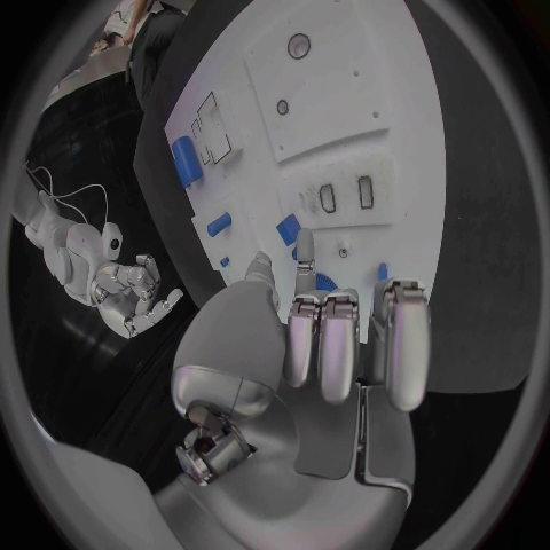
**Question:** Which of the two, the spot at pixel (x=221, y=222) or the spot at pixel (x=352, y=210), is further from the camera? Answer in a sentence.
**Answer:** Checking the spot at pixel (x=221, y=222) against the spot at pixel (x=352, y=210), the farther from the camera turns out to be the spot at pixel (x=221, y=222).

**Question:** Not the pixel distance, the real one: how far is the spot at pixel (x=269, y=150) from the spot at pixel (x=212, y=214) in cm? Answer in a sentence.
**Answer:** Between the spot at pixel (x=269, y=150) and the spot at pixel (x=212, y=214), the distance is 13.6 centimeters.

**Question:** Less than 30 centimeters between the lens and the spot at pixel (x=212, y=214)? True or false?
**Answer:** true

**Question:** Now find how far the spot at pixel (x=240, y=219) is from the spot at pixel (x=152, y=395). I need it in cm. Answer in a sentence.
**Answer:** The distance separating the spot at pixel (x=152, y=395) and the spot at pixel (x=240, y=219) is roughly 128.6 centimeters.

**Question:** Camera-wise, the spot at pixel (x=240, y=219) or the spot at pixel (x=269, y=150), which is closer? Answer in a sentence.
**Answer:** Weighing the spot at pixel (x=240, y=219) against the spot at pixel (x=269, y=150) for camera distance, the nearer is the spot at pixel (x=269, y=150).

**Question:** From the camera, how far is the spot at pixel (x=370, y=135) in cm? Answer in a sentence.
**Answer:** Seen from the camera, the spot at pixel (x=370, y=135) lies at a depth of 9.6 centimeters.

